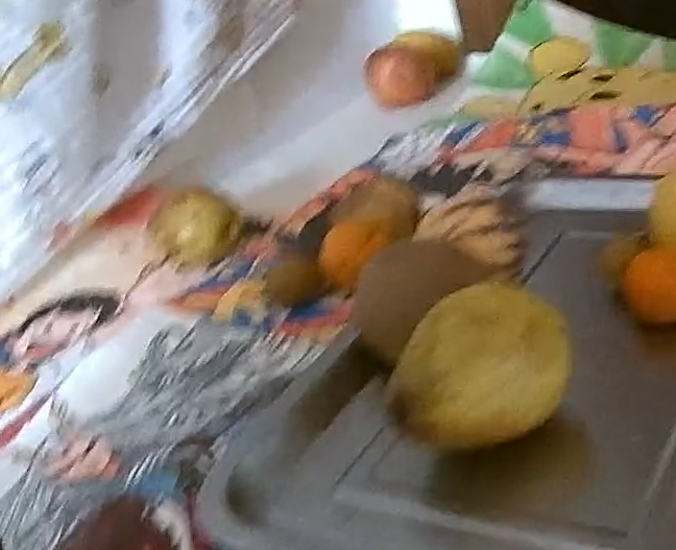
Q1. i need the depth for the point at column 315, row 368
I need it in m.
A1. 0.328 meters

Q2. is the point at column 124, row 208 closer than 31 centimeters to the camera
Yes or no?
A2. no

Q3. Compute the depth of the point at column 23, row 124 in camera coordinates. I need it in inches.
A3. 19.0 inches

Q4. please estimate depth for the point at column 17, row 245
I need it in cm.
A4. 49.5 centimeters

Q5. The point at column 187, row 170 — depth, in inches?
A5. 24.7 inches

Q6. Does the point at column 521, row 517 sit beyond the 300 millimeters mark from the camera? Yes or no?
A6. no

